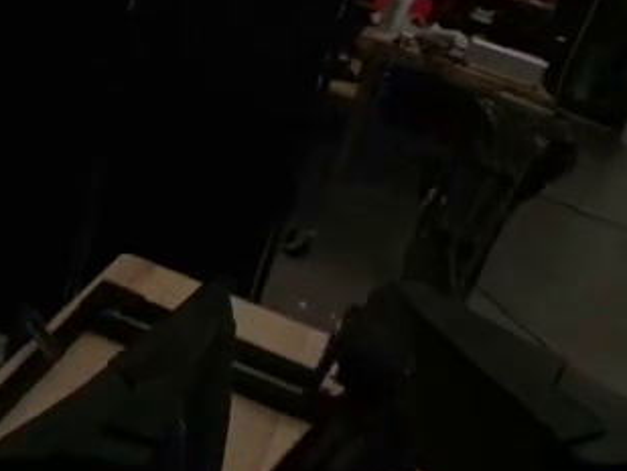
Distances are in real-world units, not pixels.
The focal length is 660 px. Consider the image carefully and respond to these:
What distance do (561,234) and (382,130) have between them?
5.017ft

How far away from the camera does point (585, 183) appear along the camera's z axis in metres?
5.273

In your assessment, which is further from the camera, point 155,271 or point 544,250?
point 544,250

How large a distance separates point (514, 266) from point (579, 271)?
1.538 ft

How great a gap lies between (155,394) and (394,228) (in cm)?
335.6

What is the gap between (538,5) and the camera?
3.533 m

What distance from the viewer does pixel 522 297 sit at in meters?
3.224

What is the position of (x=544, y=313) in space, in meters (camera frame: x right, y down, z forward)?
(1.059, 0.357, 3.146)

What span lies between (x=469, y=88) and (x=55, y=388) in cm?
209.4

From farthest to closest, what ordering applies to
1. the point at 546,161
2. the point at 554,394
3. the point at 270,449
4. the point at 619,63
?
the point at 619,63, the point at 270,449, the point at 546,161, the point at 554,394

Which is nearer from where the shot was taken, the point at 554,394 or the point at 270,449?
the point at 554,394

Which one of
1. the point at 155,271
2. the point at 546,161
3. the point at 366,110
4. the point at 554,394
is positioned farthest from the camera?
the point at 366,110

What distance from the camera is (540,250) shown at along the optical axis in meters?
3.825

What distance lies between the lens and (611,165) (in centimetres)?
560.2

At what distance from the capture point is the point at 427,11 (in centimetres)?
291.5

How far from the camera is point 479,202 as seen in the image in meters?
0.473

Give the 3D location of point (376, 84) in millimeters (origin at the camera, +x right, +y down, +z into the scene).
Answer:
(249, -613, 2663)

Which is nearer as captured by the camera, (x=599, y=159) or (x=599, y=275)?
(x=599, y=275)

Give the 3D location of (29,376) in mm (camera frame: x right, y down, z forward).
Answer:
(-293, 146, 661)

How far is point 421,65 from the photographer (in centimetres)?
244.8

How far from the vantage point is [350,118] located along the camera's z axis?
276.8 cm

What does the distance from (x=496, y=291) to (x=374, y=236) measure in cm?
62.4

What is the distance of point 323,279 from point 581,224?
242.3cm
